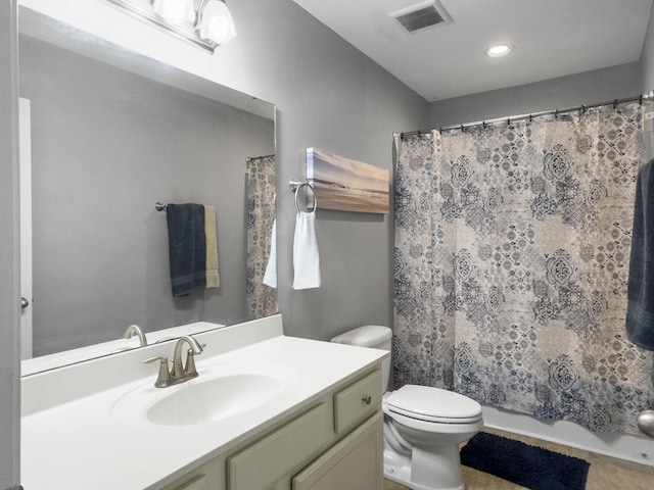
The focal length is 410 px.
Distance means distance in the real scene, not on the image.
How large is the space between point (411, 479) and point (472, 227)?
1494 millimetres

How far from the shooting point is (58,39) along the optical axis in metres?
1.13

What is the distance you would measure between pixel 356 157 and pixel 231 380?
157 centimetres

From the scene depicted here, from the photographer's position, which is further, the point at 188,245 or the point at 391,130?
the point at 391,130

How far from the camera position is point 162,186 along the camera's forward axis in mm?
1391

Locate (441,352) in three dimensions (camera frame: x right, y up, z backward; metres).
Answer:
(0.77, -0.73, -2.74)

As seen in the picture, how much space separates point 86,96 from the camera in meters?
1.18

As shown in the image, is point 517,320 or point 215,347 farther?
point 517,320

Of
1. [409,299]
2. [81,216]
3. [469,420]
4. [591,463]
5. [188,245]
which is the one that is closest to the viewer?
[81,216]

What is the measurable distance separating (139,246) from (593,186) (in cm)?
231

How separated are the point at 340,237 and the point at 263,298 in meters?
0.71

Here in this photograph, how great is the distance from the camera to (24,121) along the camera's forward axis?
1.05 meters

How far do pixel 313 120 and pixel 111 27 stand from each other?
3.39ft

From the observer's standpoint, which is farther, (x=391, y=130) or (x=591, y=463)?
(x=391, y=130)

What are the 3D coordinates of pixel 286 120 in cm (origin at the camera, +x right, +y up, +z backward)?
(-19, 59, -193)

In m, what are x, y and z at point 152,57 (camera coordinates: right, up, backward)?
(-0.58, 0.63, -1.36)

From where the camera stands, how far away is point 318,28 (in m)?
2.14

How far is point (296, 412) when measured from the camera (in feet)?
3.55

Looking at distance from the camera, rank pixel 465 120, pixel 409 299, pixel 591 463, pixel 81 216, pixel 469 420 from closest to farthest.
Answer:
pixel 81 216 → pixel 469 420 → pixel 591 463 → pixel 409 299 → pixel 465 120

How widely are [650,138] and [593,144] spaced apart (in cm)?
114

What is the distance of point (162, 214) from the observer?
1.39m

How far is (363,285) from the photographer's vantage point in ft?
8.36

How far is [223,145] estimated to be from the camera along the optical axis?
1613 millimetres
